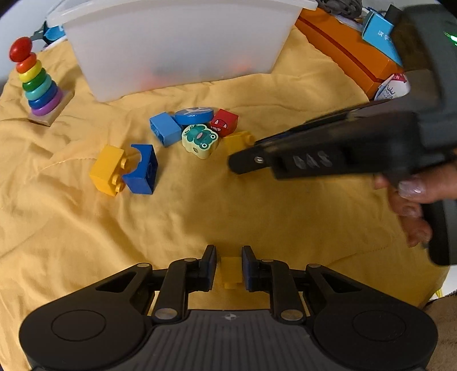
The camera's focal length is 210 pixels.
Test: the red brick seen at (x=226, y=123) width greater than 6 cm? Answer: no
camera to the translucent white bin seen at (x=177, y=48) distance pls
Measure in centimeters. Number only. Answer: 17.0
